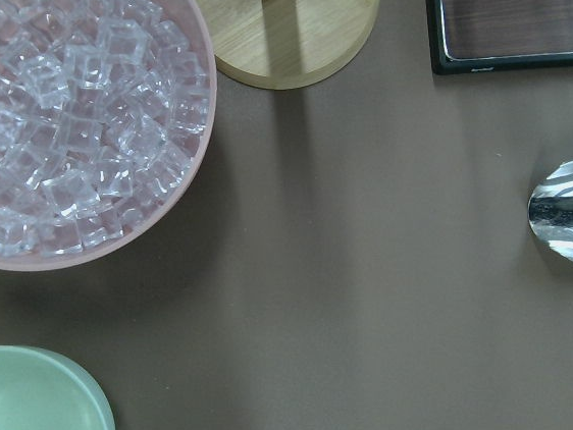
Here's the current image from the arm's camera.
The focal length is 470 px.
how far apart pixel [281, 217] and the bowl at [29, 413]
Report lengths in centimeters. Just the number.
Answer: 23.5
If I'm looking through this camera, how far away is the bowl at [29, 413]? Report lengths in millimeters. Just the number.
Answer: 343
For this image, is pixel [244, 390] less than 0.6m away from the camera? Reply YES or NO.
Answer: YES.
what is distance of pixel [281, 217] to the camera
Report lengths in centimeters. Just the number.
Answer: 35.3
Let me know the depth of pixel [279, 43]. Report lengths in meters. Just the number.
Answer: 0.349
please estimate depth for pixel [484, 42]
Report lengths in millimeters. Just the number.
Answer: 355
